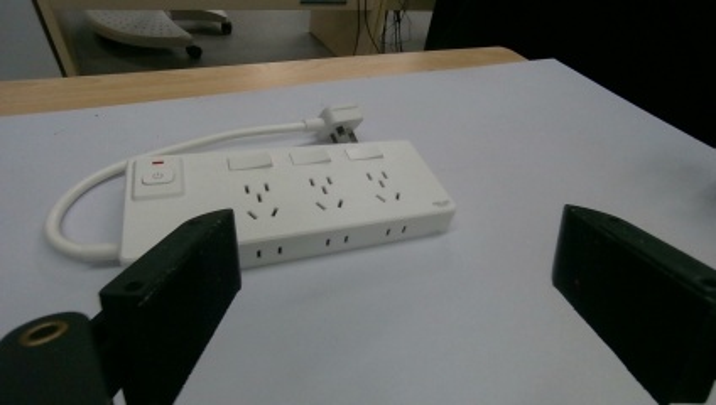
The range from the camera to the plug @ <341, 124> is 314 millimetres.
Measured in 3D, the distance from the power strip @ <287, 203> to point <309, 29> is 2204 millimetres.
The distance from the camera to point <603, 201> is 354 millimetres.
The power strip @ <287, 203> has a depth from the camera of 239 millimetres.
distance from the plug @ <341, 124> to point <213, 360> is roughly 205 millimetres
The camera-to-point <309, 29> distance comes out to 2171 millimetres.
